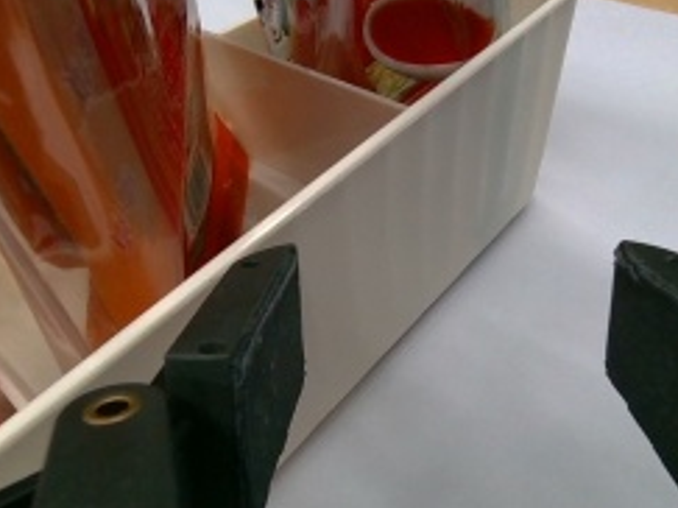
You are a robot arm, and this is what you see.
point column 392, row 311 depth from viewpoint: 174 mm
point column 645, row 501 distance from point column 581, row 394: 34 mm
distance camera to point column 495, row 207: 200 mm
point column 645, row 501 z distance from camera: 154 mm
point column 361, row 247 range from camera: 140 mm
range to point column 341, row 336: 155 mm
sensor-to-point column 609, row 154 distance: 252 mm
lens-to-point column 581, row 394 distance: 177 mm
